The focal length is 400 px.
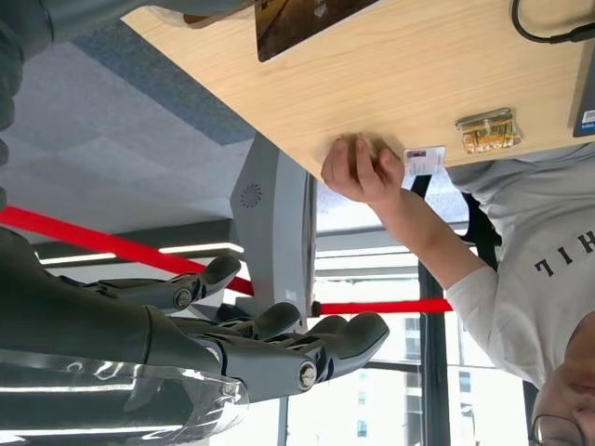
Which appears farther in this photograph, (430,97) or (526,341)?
(526,341)

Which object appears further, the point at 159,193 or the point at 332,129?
the point at 159,193

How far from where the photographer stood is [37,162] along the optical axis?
7.909ft

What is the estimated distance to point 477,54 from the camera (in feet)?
1.233

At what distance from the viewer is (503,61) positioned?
0.384 m

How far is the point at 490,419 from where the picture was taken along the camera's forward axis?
9.449 ft

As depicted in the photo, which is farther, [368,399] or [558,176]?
[368,399]

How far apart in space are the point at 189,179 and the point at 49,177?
3.321 ft

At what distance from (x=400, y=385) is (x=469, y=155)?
3.055 m

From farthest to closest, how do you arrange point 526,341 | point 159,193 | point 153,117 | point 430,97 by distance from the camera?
point 159,193, point 153,117, point 526,341, point 430,97

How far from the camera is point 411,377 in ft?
10.482

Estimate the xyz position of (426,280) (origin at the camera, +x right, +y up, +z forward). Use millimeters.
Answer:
(1078, -481, 3415)

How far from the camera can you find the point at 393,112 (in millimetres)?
472

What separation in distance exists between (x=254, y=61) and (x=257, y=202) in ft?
3.247

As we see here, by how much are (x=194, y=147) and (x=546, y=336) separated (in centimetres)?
184.6

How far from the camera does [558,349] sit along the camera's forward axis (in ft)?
2.277

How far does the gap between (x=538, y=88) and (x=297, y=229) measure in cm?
108.4

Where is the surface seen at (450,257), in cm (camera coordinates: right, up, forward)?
(29.3, -6.7, 78.3)

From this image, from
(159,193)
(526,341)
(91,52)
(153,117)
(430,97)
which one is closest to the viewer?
(430,97)

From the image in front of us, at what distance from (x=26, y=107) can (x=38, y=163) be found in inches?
29.17

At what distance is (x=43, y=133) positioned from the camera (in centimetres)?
206.8

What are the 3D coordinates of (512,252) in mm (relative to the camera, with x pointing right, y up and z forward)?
(422, -58, 804)

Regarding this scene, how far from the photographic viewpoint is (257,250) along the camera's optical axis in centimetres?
132.4
